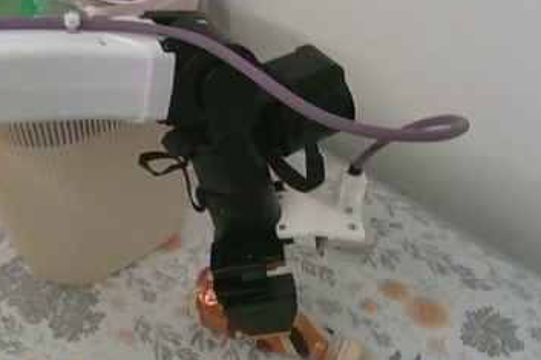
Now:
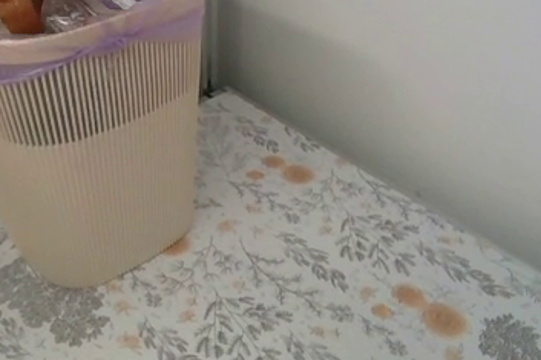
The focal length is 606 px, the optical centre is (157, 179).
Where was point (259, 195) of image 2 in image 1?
hidden
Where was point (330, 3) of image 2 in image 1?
[317, 7]
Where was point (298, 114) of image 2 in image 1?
hidden
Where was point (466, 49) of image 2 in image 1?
[448, 53]
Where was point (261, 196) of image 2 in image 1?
hidden
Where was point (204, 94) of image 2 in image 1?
hidden
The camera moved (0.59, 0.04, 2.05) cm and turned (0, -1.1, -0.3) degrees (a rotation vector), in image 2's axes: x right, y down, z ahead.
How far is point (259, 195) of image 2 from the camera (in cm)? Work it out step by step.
Same point in image 1: hidden, so can't triangulate
Estimated depth ≈ 76.1 cm
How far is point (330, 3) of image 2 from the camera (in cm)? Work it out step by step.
Same point in image 1: (317, 7)
Lens distortion: small
Corrected for the turn = (317, 7) rotated by (0, 1.1, 0.3) degrees = (330, 7)
Disparity in y = 7 - 3 = 4 px, too small to triangulate
Estimated depth ≈ 79.7 cm
